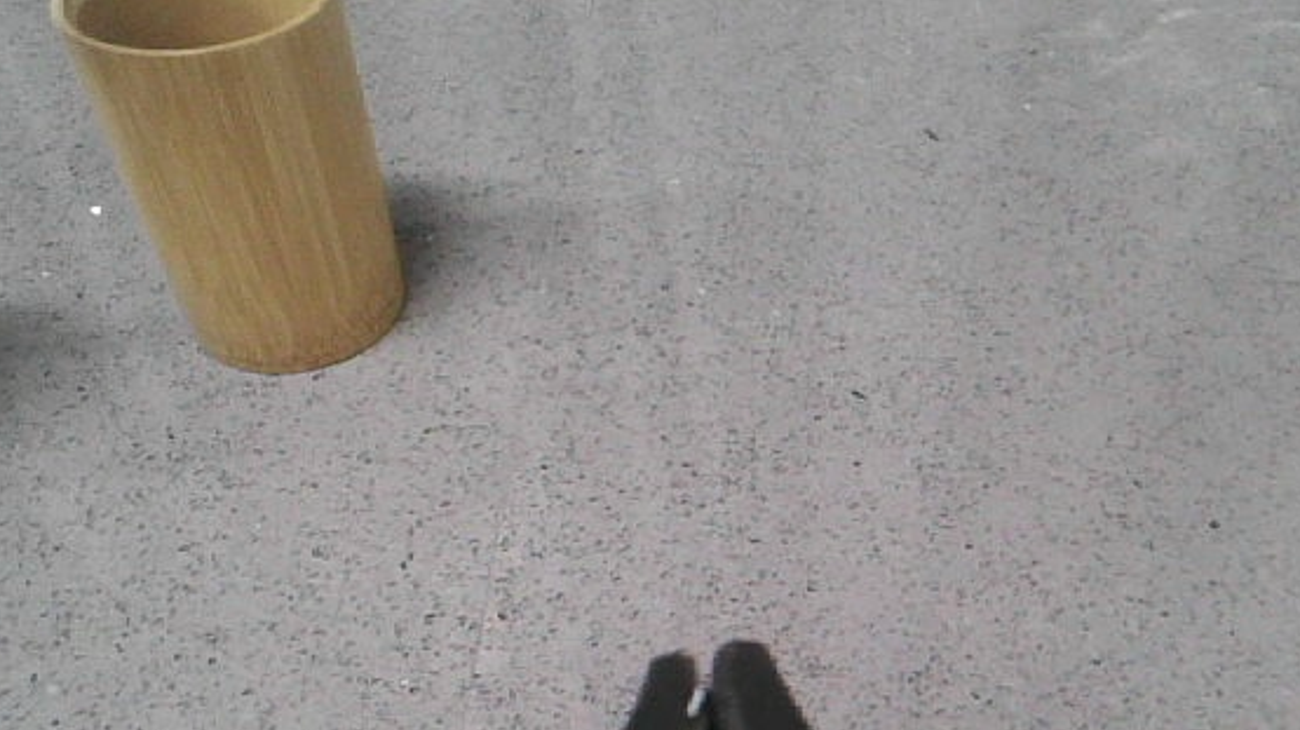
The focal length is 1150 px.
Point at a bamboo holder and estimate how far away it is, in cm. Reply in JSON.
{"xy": [184, 95], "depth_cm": 33.4}
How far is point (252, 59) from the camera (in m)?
0.334
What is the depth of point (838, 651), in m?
0.348
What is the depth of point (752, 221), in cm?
49.2
